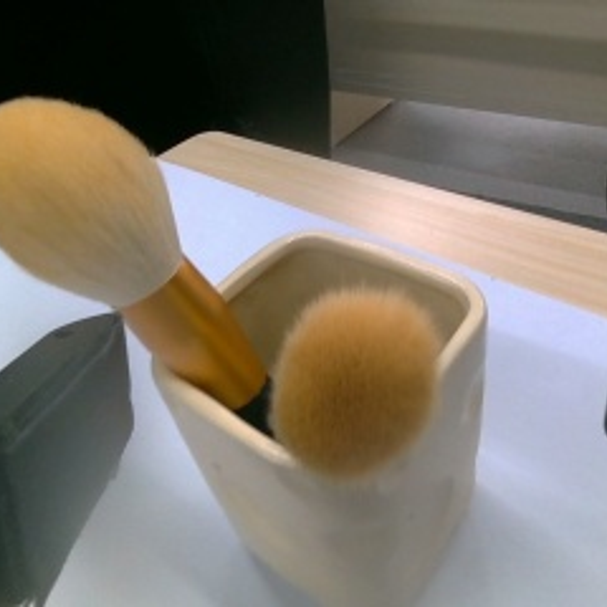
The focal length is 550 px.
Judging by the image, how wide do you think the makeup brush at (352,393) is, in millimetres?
About 28 millimetres across.

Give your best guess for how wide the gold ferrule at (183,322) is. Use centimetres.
Probably around 2.2 centimetres.

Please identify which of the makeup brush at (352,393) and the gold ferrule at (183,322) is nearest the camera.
I'd say the makeup brush.

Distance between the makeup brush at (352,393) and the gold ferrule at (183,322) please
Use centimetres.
Best guess: 6.8 centimetres.

